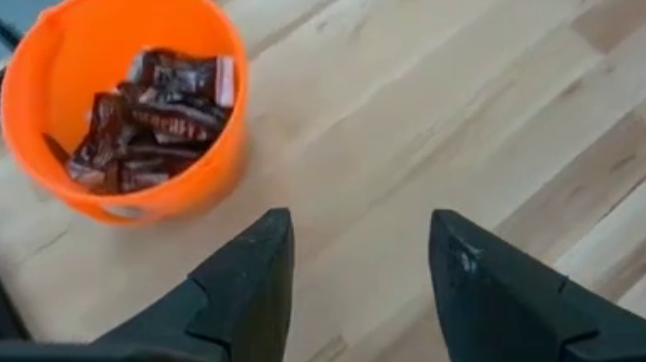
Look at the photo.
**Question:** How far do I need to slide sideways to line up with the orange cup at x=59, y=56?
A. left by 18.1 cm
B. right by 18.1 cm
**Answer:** A. left by 18.1 cm

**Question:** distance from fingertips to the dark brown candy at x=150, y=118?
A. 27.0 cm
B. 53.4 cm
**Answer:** A. 27.0 cm

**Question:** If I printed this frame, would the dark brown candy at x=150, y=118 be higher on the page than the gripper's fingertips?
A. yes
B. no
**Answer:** A. yes

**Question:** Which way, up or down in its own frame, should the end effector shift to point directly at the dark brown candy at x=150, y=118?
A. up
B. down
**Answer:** B. down

